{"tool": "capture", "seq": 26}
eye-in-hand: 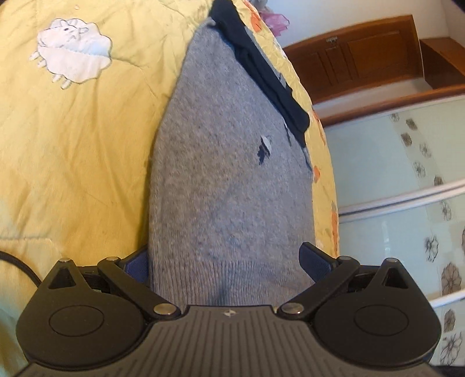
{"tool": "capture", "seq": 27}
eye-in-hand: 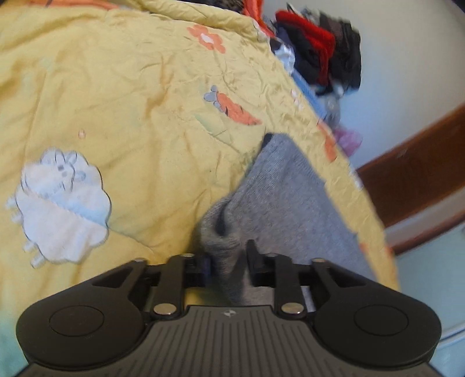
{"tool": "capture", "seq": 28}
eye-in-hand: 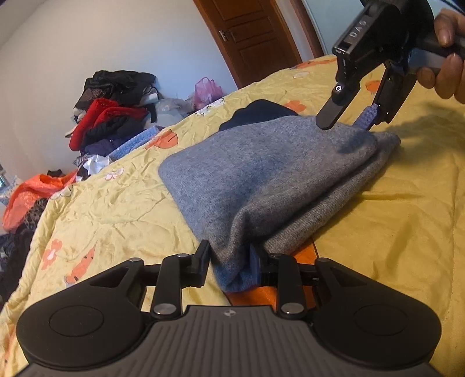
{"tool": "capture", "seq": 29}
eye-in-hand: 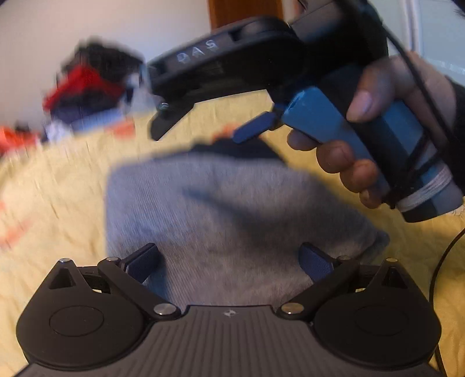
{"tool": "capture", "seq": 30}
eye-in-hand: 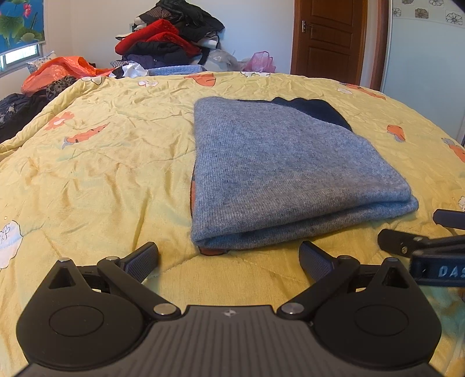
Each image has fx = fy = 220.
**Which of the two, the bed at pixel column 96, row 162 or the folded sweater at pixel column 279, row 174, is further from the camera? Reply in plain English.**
Of the bed at pixel column 96, row 162 and the folded sweater at pixel column 279, row 174, the more distant from the viewpoint is the bed.

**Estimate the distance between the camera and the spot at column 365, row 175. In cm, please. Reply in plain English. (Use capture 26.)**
The spot at column 365, row 175 is at a depth of 119.9 centimetres.

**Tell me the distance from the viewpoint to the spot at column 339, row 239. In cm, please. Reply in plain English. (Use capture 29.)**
The spot at column 339, row 239 sits 14.5 centimetres from the camera.

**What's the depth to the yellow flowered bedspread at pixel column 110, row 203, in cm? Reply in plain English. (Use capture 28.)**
Relative to the camera, the yellow flowered bedspread at pixel column 110, row 203 sits at a depth of 37.9 centimetres.

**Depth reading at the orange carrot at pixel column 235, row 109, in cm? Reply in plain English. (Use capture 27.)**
Relative to the camera, the orange carrot at pixel column 235, row 109 sits at a depth of 27.3 centimetres.

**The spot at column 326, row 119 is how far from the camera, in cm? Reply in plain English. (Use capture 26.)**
The spot at column 326, row 119 lies at roughly 156.4 centimetres from the camera.

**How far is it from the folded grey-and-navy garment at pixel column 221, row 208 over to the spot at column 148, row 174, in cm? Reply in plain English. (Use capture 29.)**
A straight line from the folded grey-and-navy garment at pixel column 221, row 208 to the spot at column 148, row 174 would be 9.0 centimetres long.

